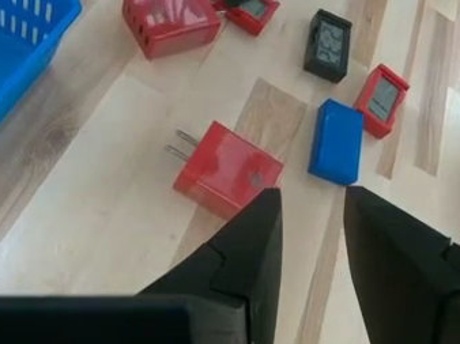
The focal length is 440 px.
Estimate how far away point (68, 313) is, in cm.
3.5
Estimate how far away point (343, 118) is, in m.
0.351
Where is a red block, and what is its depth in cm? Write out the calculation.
Pixel: (170, 16)
Opposite edges: (130, 27), (212, 6)
Span in the image = sqrt((212 - 130)**2 + (27 - 6)**2) = 85 px
Real span ~ 6.0 cm
Depth = focal length * real span / span in the image = 440 * 6.0 / 85 = 31.1 cm
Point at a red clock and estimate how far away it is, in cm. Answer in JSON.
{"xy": [385, 89], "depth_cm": 39.3}
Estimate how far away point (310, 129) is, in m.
0.353
